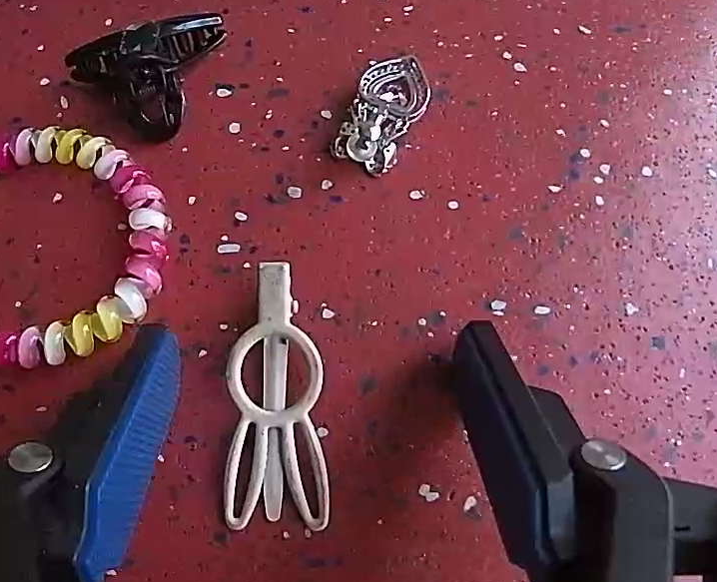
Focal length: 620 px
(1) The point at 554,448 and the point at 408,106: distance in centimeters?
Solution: ~9.4 centimetres.
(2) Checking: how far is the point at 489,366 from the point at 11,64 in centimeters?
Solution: ~15.4 centimetres.
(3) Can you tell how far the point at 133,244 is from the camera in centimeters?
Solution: ~12.9 centimetres.
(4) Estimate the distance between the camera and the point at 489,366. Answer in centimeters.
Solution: ~10.4 centimetres.
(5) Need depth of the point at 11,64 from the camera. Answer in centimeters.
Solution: ~15.1 centimetres.
